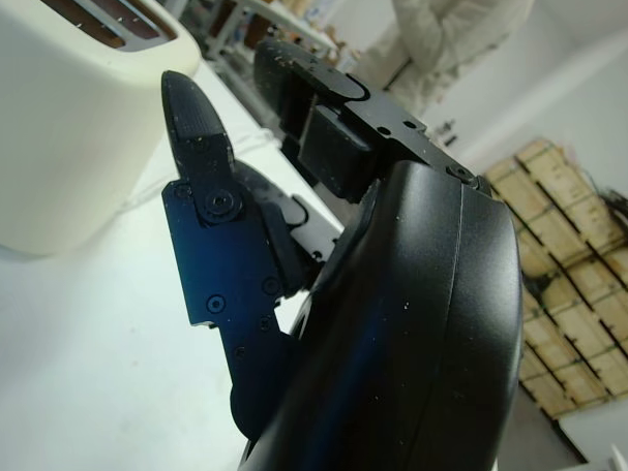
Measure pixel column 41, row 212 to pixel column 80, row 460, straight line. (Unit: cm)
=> 14.9 cm
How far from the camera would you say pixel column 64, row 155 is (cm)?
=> 15.9 cm
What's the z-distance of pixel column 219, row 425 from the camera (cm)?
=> 24.1 cm
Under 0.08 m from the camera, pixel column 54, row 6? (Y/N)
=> N
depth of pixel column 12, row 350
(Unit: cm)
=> 17.9 cm
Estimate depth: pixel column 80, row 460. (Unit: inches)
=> 6.8 in
